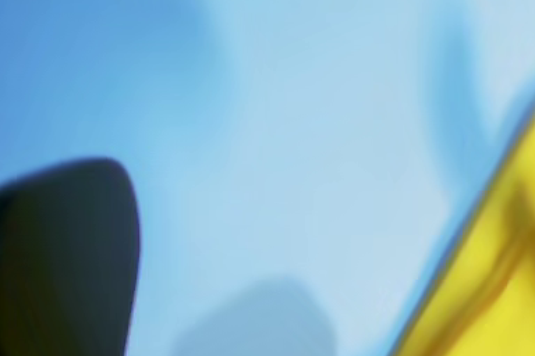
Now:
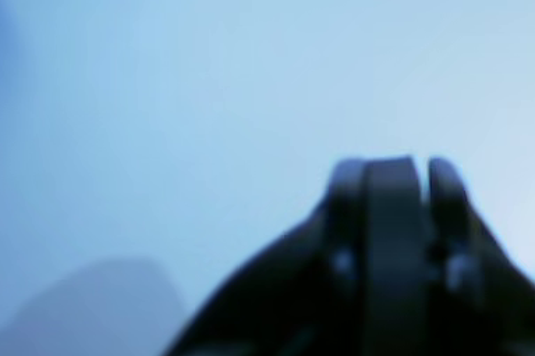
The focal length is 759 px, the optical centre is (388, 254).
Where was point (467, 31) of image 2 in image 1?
[192, 238]
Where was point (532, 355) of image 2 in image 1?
on the gripper
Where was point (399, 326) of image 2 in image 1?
moved
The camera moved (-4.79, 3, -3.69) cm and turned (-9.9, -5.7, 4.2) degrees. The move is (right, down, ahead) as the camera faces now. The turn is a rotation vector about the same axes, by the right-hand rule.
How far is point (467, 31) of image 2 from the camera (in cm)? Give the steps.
Same point in image 1: (192, 238)
Lens distortion: small
Without the rotation = (192, 238) rotated by (9.9, 5.7, -4.2) degrees = (263, 118)
Parallax in x = 263 - 467 = -204 px
Pixels from centre = 263 - 388 = -125 px
Depth = (focal length · move right - pixels from centre · move ahead) / parallax = (759 · (-4.79) - (-125) · (-3.69)) / (-204) = (-3635.61 - 461.25) / (-204) = -4096.86 / (-204) = 20.1 cm
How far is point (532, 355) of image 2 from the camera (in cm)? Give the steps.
Same point in image 1: it moves with the camera, so can't triangulate
Depth ≈ 8.0 cm
